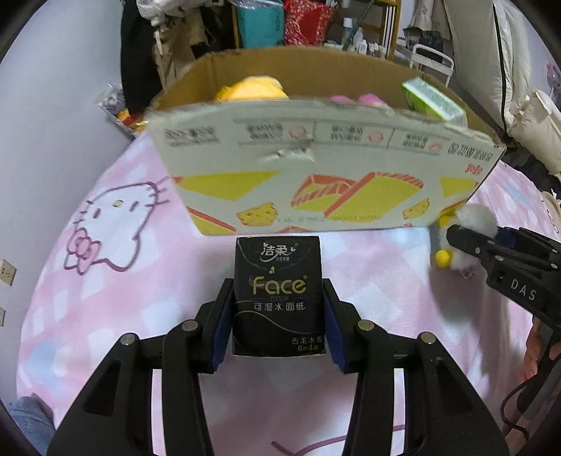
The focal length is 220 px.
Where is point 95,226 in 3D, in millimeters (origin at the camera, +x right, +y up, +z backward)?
(-222, 3, -194)

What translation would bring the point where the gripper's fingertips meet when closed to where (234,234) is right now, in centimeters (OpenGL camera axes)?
(-3.4, 3.0, -3.8)

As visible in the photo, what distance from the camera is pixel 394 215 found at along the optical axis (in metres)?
0.154

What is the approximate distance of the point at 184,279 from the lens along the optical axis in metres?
0.153

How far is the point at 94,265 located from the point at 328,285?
0.728ft

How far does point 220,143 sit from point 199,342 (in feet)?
0.283

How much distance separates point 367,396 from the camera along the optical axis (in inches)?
1.62

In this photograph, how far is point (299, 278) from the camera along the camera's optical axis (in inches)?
4.13

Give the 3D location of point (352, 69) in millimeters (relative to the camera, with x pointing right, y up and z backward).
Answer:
(78, 164, -169)

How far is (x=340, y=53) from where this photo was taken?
156mm

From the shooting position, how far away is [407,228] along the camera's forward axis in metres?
0.175

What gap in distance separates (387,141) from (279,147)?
55 mm

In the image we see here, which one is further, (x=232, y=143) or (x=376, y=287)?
(x=376, y=287)

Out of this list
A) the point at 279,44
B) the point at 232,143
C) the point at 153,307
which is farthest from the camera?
the point at 279,44

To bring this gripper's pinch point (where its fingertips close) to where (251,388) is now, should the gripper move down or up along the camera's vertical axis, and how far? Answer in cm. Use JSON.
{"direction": "down", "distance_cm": 7.0}

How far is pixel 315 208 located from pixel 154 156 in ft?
0.785

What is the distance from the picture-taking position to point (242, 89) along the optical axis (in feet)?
0.518

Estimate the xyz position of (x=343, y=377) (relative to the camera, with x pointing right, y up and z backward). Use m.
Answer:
(0.044, -0.100, -0.116)

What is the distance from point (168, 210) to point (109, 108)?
922 mm

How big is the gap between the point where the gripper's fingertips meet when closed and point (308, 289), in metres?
0.032

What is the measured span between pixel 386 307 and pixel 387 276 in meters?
0.026

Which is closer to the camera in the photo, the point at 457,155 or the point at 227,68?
the point at 457,155

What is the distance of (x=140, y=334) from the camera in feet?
0.420

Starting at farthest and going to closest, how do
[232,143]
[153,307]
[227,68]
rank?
[227,68]
[153,307]
[232,143]

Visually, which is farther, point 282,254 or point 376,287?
point 376,287

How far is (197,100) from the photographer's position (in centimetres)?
14.2

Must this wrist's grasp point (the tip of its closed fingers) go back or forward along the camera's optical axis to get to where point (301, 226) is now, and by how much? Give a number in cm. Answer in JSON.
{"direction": "forward", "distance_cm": 3.2}
